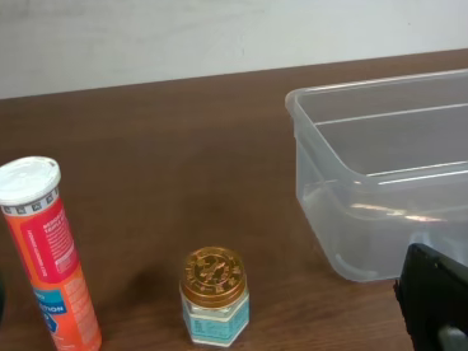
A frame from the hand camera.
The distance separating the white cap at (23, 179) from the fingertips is 13 centimetres.
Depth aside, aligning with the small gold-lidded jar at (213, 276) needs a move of 1 centimetre right and 12 centimetres down.
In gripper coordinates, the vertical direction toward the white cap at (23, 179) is down.
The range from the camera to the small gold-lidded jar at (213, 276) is 24 centimetres.
